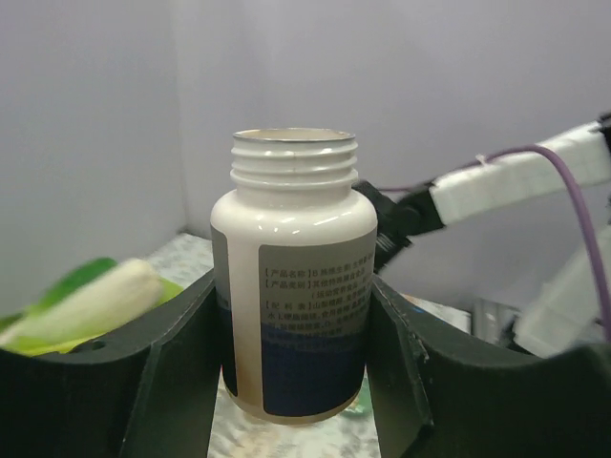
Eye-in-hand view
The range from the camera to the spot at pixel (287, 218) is 9.4 cm.
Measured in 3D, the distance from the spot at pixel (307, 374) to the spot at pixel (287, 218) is 4.6 cm.
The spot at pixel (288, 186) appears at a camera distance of 9.3 cm.
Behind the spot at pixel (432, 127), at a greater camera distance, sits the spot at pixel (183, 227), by 31.5 cm.
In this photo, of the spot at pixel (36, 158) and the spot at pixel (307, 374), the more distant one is the spot at pixel (36, 158).
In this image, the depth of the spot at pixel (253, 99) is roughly 80.7 cm.
